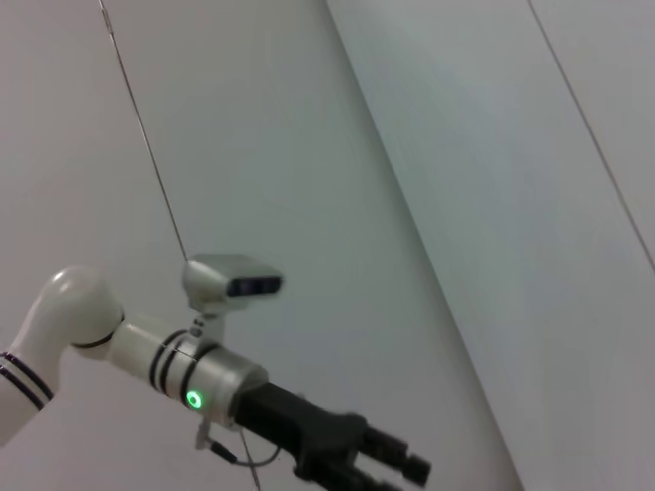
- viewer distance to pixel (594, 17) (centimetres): 62
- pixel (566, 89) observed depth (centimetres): 67
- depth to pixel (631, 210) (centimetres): 62
